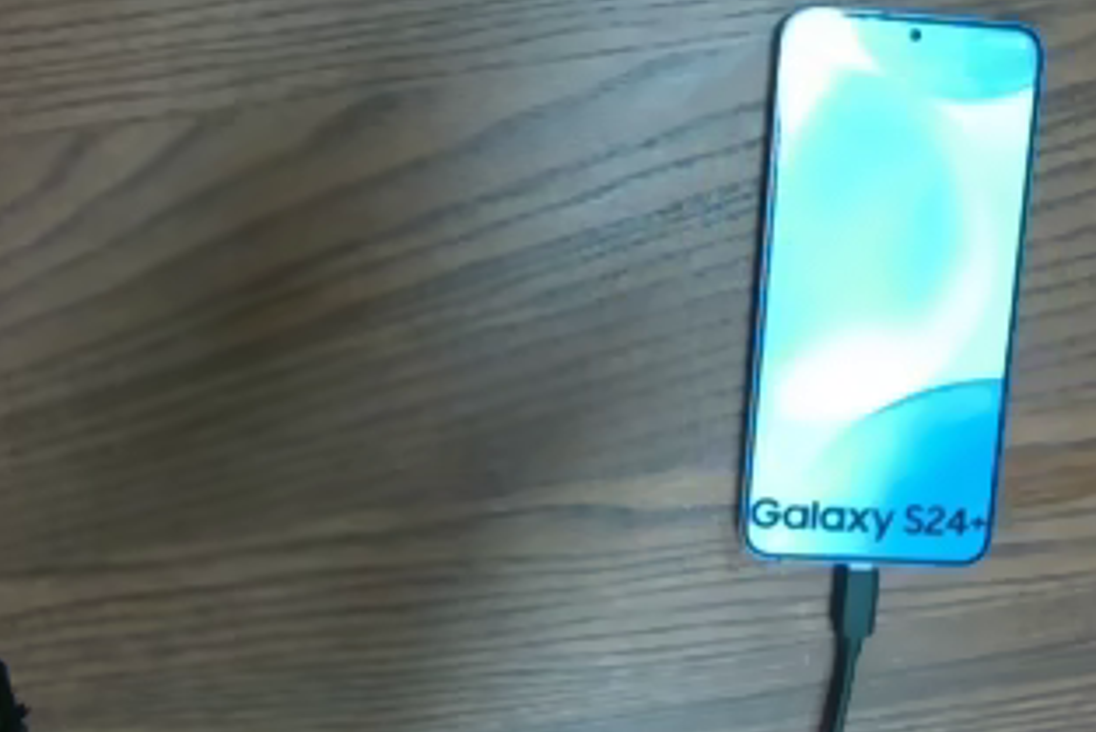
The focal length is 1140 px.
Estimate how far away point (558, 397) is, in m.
0.332
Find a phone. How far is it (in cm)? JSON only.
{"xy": [901, 159], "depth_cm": 32.1}
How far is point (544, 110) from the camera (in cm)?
32.2
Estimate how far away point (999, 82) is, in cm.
32.0
